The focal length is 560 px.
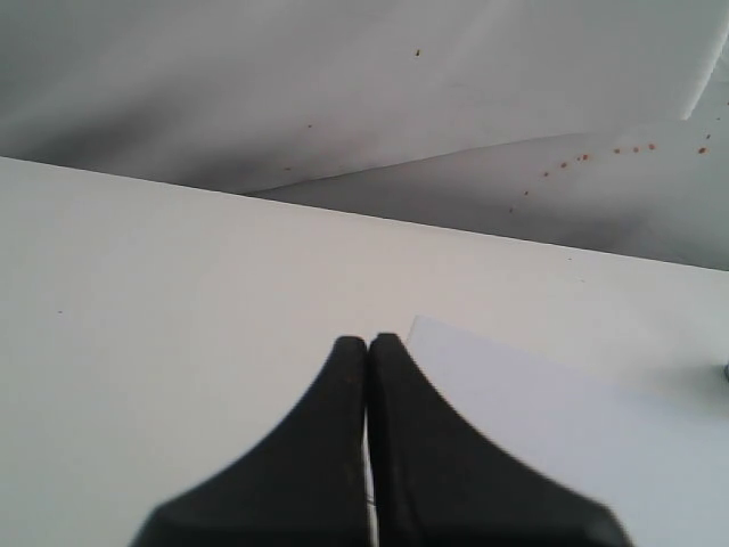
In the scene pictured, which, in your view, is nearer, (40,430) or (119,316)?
(40,430)

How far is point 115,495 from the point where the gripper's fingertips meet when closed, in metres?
0.30

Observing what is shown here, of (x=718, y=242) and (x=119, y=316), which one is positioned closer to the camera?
(x=119, y=316)

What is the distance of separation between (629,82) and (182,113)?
23.59 inches

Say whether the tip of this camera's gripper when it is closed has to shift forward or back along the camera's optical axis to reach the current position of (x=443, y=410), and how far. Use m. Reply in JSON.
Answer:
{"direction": "back", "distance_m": 0.034}

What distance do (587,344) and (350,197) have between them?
44.0 centimetres

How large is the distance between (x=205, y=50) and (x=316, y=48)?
0.14 meters

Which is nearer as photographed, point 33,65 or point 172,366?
point 172,366

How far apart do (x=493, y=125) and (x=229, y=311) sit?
479mm

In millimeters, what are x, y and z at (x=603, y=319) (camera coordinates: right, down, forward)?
(268, 80, 629)

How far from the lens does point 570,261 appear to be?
73.6cm

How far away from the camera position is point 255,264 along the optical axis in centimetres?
59.2

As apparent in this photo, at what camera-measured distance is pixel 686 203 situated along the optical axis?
89.4cm

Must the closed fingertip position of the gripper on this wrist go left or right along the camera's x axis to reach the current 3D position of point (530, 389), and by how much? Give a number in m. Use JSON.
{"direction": "right", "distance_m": 0.146}

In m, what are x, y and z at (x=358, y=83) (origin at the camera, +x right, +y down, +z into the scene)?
(-0.006, -0.219, 0.747)

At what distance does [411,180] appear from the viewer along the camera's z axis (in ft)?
2.86

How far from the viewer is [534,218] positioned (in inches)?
36.47

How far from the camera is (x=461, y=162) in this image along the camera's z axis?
2.783 ft

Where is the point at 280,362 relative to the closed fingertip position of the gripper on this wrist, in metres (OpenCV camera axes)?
(-0.071, 0.065, 0.354)

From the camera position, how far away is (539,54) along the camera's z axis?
0.72 m

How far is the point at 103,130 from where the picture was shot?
2.559ft

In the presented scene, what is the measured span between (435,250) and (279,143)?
0.938 ft

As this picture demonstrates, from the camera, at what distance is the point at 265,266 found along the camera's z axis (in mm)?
593

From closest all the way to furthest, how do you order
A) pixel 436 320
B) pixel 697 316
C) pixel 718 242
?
pixel 436 320 < pixel 697 316 < pixel 718 242

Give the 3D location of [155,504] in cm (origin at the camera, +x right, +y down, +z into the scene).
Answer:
(-12.8, 15.8, 35.0)

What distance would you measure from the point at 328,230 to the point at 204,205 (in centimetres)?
15.2

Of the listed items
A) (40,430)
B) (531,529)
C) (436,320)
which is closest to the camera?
(531,529)
